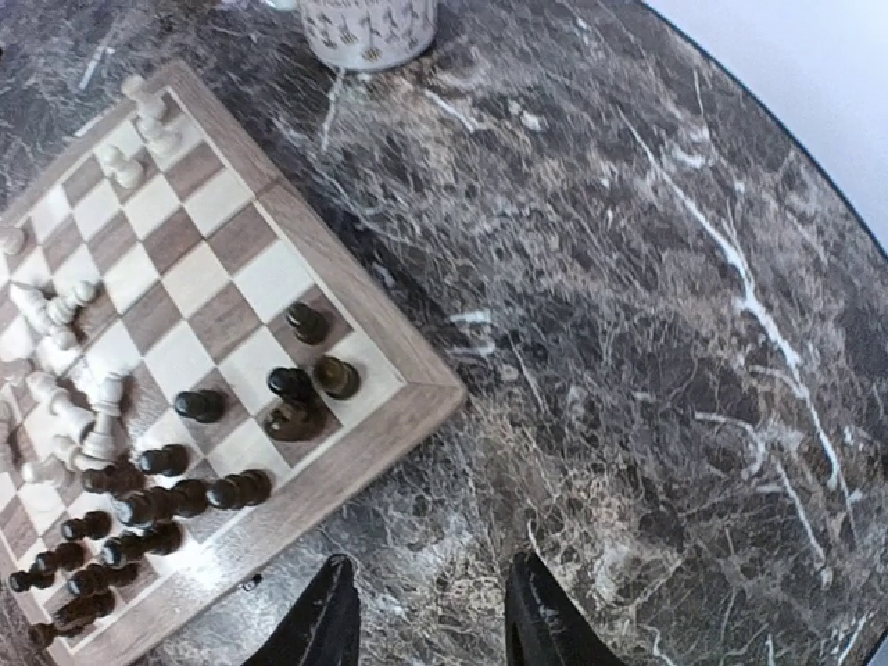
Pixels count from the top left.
[request] What tool-frame translation puts the tip on the white pawn at (149, 104)?
[A] right: 17 cm, down: 11 cm and forward: 20 cm
[B] left: 17 cm, up: 11 cm and forward: 20 cm
[C] left: 17 cm, down: 11 cm and forward: 20 cm
[D] right: 17 cm, up: 11 cm and forward: 20 cm
[reply] [B]
[request] Which way is the flowered mug from the hand, and how far along each of the hand's axes?
[A] right: 4 cm, down: 14 cm and forward: 22 cm
[B] left: 4 cm, up: 14 cm and forward: 22 cm
[C] right: 4 cm, up: 14 cm and forward: 22 cm
[D] left: 4 cm, down: 14 cm and forward: 22 cm
[reply] [B]
[request] whats the distance to the dark pawn at (201, 405) from the gripper fingers
[A] 14 cm
[B] 24 cm
[reply] [A]
